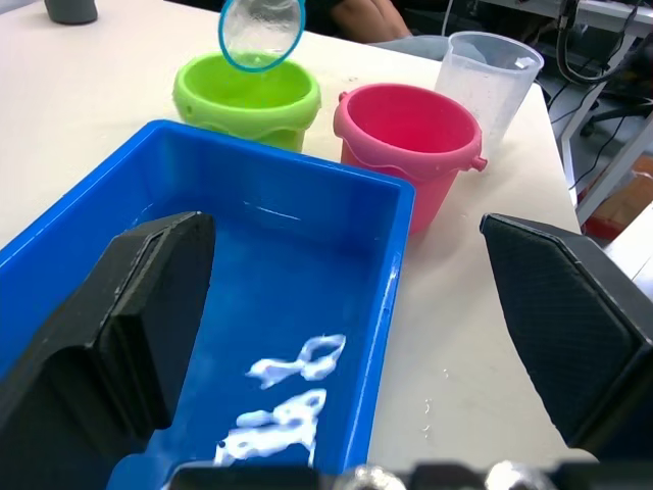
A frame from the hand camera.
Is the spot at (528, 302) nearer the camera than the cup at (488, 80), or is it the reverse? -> Of the spot at (528, 302) and the cup at (488, 80), the camera is closer to the spot at (528, 302).
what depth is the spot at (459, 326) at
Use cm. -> The camera sees the spot at (459, 326) at a depth of 29.0 cm.
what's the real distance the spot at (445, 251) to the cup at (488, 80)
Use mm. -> The Euclidean distance from the spot at (445, 251) to the cup at (488, 80) measures 166 mm.
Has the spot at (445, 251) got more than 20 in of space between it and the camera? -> nope
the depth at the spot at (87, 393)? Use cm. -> From the viewpoint of this photo, the spot at (87, 393) is 5.8 cm away.
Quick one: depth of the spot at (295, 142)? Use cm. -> The camera sees the spot at (295, 142) at a depth of 32.9 cm.
